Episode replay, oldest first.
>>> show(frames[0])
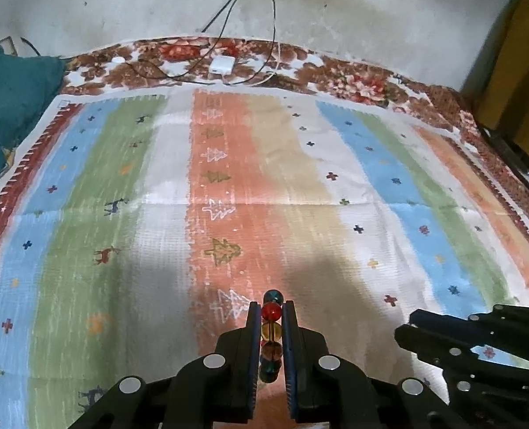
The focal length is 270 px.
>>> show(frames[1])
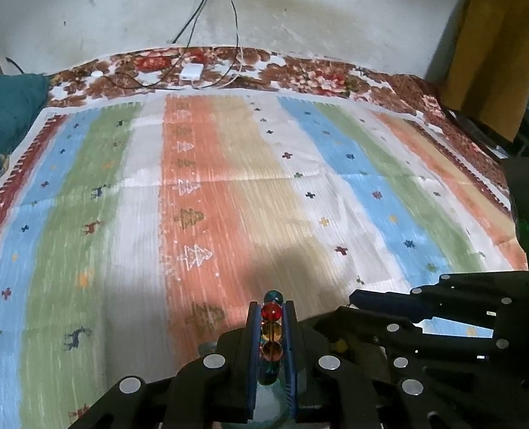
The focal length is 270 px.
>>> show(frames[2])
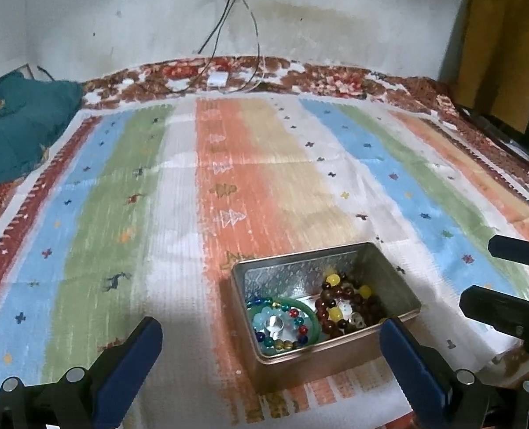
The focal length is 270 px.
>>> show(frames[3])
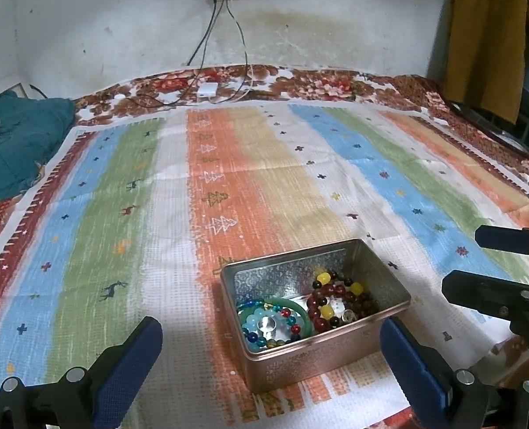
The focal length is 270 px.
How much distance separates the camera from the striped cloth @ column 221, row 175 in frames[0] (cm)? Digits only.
40.6

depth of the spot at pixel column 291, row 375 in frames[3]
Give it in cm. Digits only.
18.2

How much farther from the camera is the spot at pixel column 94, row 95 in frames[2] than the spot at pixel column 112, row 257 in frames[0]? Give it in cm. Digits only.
51.0

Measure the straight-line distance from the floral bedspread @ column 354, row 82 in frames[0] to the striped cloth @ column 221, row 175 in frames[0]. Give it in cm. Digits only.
70.9

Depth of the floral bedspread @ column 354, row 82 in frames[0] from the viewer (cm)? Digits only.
84.1

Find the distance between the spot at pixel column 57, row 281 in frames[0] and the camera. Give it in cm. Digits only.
23.4

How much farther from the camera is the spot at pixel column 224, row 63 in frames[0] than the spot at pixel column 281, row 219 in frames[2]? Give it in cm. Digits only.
39.6

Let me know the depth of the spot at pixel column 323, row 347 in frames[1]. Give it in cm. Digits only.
8.0

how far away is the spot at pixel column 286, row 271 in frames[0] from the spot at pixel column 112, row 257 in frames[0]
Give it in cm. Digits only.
20.4

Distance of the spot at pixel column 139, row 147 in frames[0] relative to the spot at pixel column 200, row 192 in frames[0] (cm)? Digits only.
16.9

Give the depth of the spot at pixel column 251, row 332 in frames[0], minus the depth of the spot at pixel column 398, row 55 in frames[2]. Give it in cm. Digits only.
-99.0

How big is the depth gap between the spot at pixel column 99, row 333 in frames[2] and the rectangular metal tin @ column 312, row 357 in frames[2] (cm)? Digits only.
4.7

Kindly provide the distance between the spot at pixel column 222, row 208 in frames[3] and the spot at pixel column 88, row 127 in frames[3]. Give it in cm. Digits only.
67.3

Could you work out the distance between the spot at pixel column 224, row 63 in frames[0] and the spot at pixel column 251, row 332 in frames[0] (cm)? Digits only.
86.5

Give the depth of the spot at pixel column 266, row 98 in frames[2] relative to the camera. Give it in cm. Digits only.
79.5

